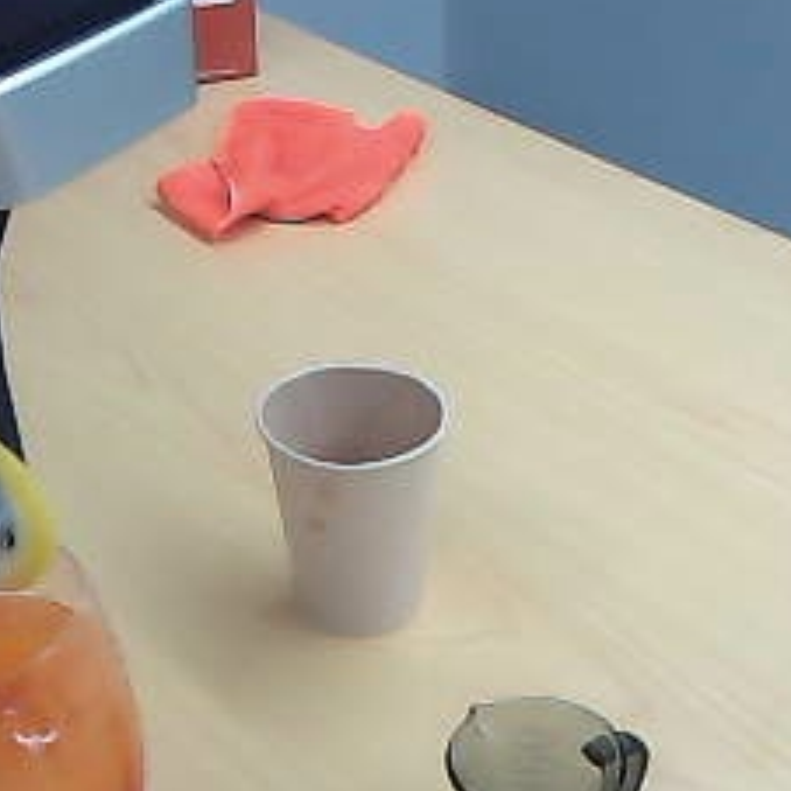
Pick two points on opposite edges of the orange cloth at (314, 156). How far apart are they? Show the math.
Real span ≈ 17.1 cm
Edges: (157, 179), (420, 141)
Span in pixels = √((420 - 157)² + (179 - 141)²) = 266 px
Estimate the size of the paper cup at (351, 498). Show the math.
Real span ≈ 10.9 cm
Edges: (351, 365), (351, 631)
Span in pixels = 631 - 365 = 266 px
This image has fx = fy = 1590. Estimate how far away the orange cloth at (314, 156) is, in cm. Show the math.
Depth = focal length × real span / span in pixels = 1590 × 17.1 / 266 = 102.2 cm
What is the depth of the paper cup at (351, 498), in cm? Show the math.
Depth = focal length × real span / span in pixels = 1590 × 10.9 / 266 = 65.2 cm
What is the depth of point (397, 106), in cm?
112.7
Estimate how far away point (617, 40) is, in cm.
215.4
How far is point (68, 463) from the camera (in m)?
0.76
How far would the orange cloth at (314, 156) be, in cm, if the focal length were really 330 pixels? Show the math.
Depth = focal length × real span / span in pixels = 330 × 17.1 / 266 = 21.2 cm
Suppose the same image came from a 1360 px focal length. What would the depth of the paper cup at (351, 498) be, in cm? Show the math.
Depth = focal length × real span / span in pixels = 1360 × 10.9 / 266 = 55.7 cm
